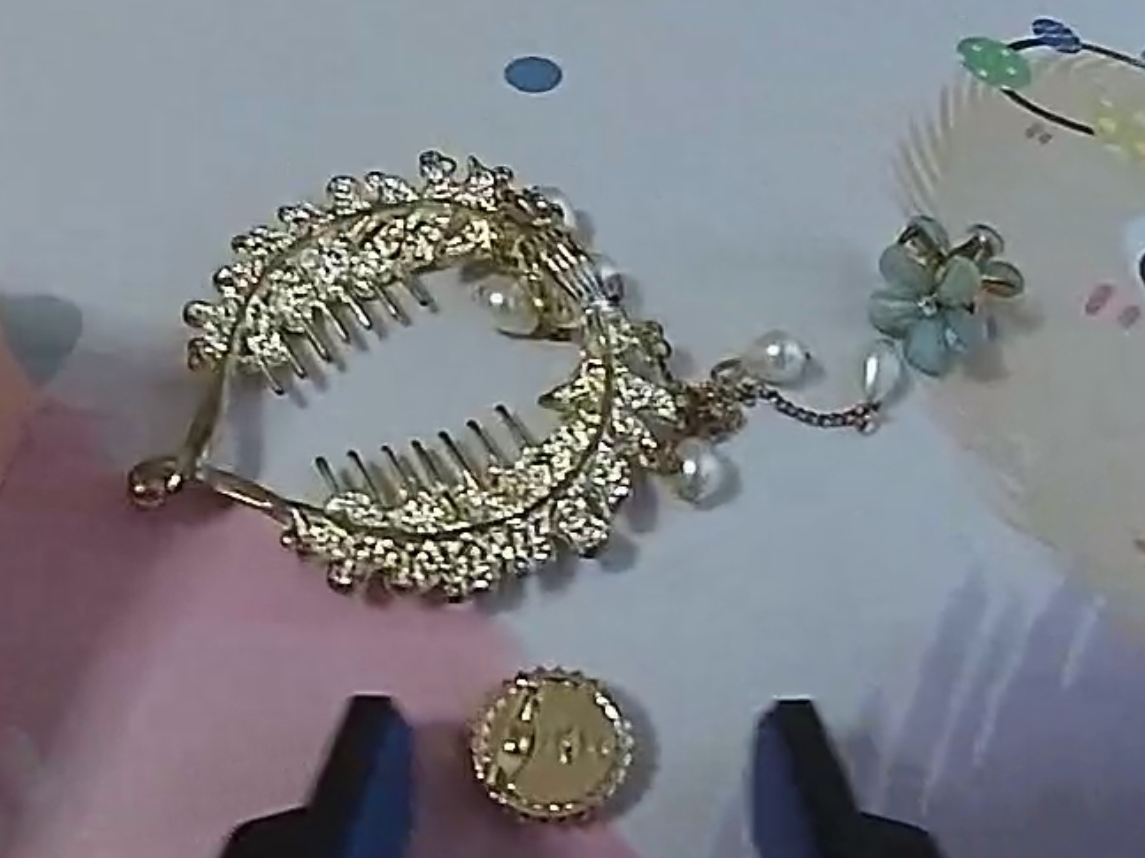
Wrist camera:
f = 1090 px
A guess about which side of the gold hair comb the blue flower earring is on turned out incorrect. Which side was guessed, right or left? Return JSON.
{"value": "left"}

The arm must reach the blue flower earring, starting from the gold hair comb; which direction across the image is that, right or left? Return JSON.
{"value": "right"}

